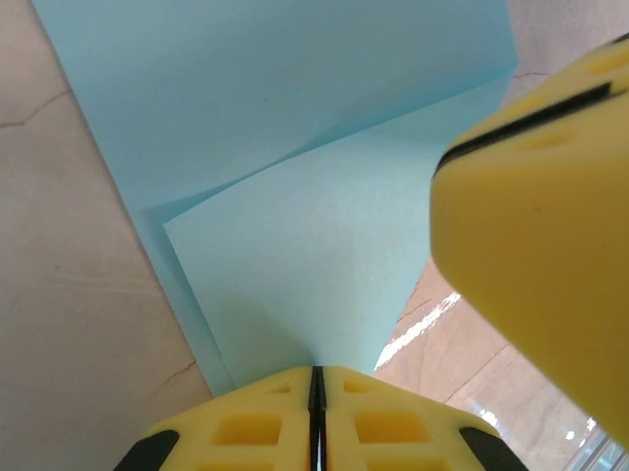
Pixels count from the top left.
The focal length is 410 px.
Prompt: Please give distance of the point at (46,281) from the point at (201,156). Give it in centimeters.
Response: 3.1 cm.

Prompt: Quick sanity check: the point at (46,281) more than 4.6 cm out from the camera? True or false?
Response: True.

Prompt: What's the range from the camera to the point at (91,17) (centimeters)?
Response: 5.8 cm.

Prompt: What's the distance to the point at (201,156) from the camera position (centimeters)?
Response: 7.0 cm.

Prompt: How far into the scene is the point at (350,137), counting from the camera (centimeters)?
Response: 8.5 cm.

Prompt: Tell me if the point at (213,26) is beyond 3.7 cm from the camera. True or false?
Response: True.

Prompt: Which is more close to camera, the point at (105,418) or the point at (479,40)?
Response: The point at (105,418).

